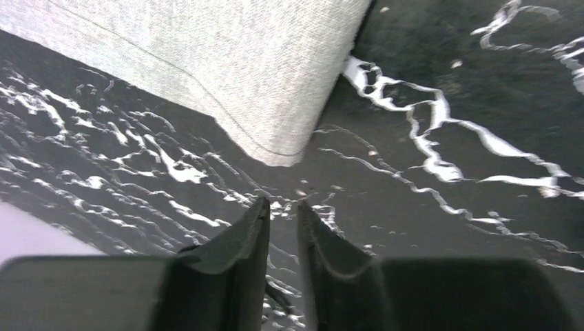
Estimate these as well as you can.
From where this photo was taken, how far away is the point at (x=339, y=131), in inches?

Approximately 6.7 inches.

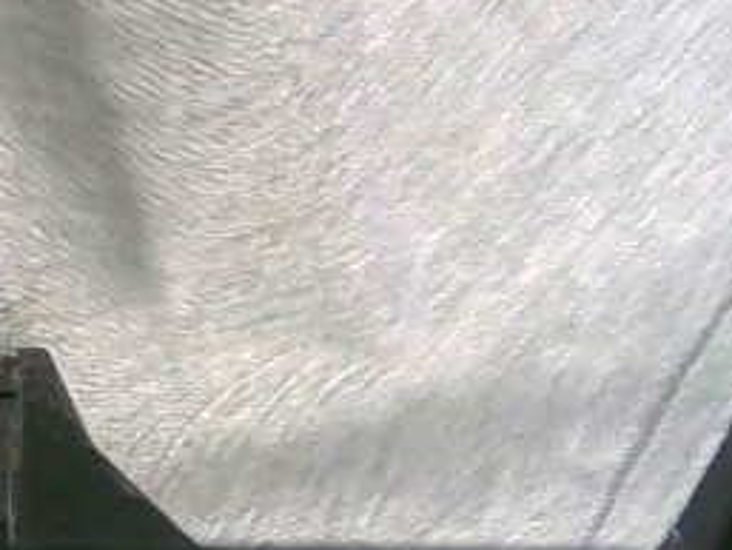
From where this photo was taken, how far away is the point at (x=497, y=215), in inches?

Approximately 8.7 inches.

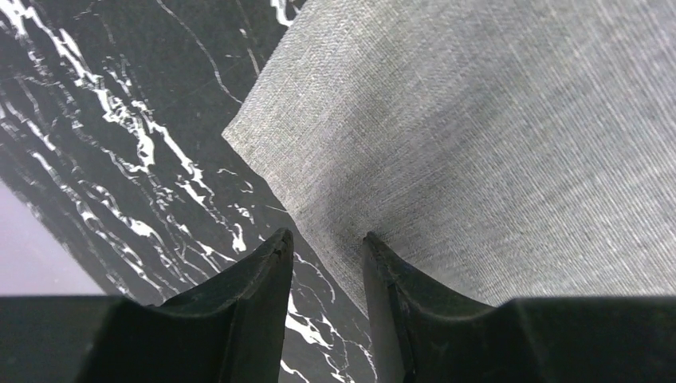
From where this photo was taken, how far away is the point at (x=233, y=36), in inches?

Approximately 5.3 inches.

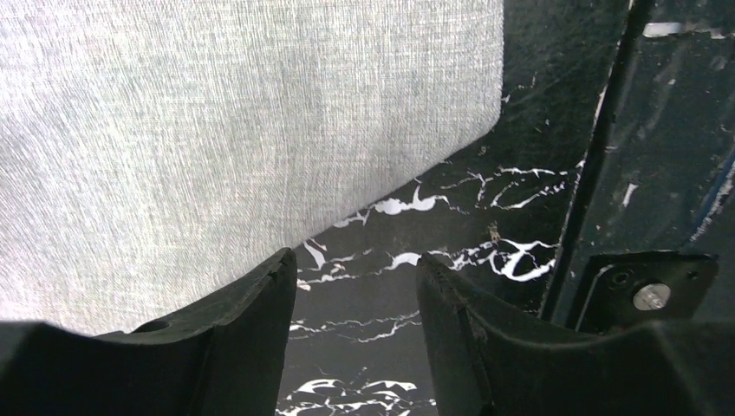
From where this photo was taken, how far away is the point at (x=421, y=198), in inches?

Approximately 7.1 inches.

